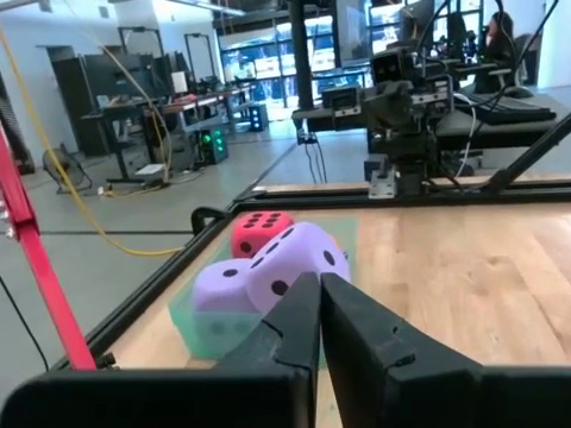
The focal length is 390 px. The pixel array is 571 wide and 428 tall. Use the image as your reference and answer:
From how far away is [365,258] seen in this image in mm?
590

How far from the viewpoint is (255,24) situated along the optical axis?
5122 millimetres

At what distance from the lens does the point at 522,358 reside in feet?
1.214

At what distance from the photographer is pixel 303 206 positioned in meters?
0.815

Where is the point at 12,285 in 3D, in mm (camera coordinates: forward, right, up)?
(2432, -1760, -464)

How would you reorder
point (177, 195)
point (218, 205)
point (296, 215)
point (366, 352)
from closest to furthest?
1. point (366, 352)
2. point (296, 215)
3. point (218, 205)
4. point (177, 195)

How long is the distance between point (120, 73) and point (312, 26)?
161.22 inches

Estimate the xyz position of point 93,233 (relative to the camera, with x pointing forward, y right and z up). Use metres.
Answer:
(3.134, -1.581, -0.162)

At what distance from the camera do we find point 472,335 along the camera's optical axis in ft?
1.337

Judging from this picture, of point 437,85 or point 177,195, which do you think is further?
point 177,195

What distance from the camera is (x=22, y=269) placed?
265.3cm

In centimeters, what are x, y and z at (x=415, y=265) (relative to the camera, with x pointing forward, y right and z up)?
(55.3, 18.6, -7.4)

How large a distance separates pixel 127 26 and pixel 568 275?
18.783 feet

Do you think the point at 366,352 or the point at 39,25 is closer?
the point at 366,352

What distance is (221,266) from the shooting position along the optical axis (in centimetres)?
44.6

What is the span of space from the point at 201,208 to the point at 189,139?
157.94 inches

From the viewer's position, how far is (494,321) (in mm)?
423

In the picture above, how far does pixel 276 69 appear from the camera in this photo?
16.754ft

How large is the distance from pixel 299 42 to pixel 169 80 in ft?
13.311

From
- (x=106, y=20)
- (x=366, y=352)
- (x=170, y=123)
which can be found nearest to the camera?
(x=366, y=352)

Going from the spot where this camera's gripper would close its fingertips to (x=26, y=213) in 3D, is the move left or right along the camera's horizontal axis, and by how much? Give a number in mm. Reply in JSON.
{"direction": "left", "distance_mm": 180}

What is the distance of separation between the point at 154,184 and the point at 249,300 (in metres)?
4.158

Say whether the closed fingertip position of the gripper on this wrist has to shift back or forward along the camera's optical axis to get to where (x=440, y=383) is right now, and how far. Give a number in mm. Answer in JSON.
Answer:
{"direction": "back", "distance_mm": 67}

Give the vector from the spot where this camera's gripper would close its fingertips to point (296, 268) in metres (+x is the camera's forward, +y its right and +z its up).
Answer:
(0.237, 0.001, -0.029)

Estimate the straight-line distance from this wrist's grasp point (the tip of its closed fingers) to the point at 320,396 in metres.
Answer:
0.292

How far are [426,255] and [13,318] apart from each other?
7.581 feet
